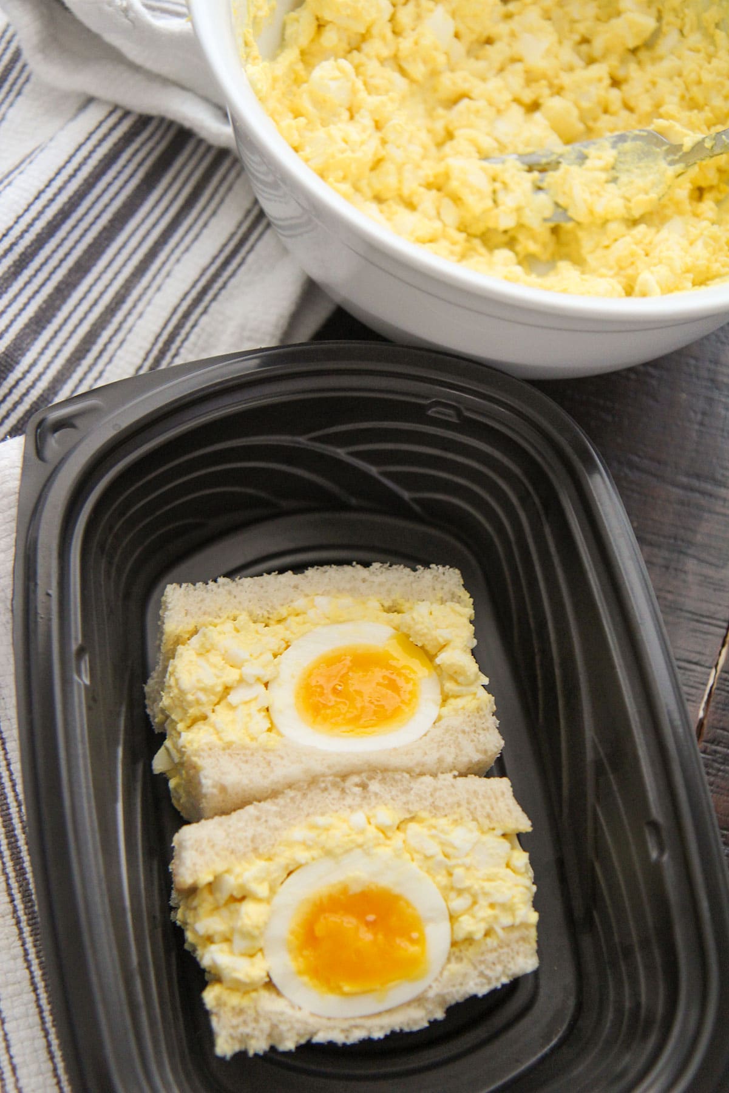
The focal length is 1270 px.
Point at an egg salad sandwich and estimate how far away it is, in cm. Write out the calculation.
Location: (356, 907)
Endpoints: (188, 946), (529, 864)
Span in pixels = sqrt((529 - 188)^2 + (946 - 864)^2) = 351 px
Real span: about 9.2 cm
Depth = focal length * real span / span in pixels = 1270 * 9.2 / 351 = 33.3 cm
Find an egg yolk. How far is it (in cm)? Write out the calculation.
Location: (357, 940)
Endpoints: (289, 940), (424, 940)
Span in pixels = 424 - 289 = 135 px
Real span: about 3.5 cm
Depth = focal length * real span / span in pixels = 1270 * 3.5 / 135 = 32.9 cm
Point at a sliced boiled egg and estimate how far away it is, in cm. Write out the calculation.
Location: (356, 934)
Endpoints: (266, 956), (447, 912)
Span in pixels = sqrt((447 - 266)^2 + (956 - 912)^2) = 186 px
Real span: about 4.8 cm
Depth = focal length * real span / span in pixels = 1270 * 4.8 / 186 = 32.8 cm
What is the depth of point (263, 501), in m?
0.383
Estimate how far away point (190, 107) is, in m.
0.399
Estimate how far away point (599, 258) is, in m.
0.347
